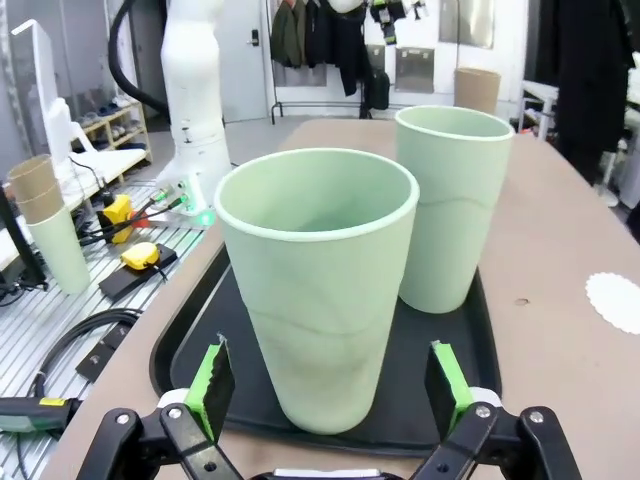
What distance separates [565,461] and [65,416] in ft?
1.501

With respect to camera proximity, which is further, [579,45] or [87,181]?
[579,45]

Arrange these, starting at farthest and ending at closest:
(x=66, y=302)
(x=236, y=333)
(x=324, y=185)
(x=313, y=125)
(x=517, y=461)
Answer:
(x=313, y=125)
(x=66, y=302)
(x=236, y=333)
(x=324, y=185)
(x=517, y=461)

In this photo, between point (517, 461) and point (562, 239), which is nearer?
point (517, 461)

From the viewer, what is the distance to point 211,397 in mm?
110

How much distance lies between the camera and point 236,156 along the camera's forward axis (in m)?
3.126

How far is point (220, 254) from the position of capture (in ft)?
1.201

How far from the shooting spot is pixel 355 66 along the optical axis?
3375mm

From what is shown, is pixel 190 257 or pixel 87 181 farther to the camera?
pixel 87 181

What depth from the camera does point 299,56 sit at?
3412 millimetres

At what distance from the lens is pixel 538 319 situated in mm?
287

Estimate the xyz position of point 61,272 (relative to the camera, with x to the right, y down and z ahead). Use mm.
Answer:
(-461, 39, 525)

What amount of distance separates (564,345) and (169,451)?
0.309 metres

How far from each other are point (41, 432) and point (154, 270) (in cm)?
34.2

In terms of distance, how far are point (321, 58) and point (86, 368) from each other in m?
3.677

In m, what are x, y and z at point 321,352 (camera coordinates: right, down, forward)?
(0.000, 0.045, 0.157)

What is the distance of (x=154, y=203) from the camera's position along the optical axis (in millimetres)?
701

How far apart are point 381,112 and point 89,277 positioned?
3761mm

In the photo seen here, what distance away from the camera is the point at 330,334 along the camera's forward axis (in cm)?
14.9

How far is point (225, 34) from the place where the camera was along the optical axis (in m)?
3.504

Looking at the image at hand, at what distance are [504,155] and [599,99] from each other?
193.8cm

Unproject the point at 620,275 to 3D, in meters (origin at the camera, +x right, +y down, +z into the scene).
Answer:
(0.354, 0.029, 0.324)

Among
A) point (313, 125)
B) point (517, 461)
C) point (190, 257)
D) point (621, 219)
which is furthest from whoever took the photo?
point (621, 219)
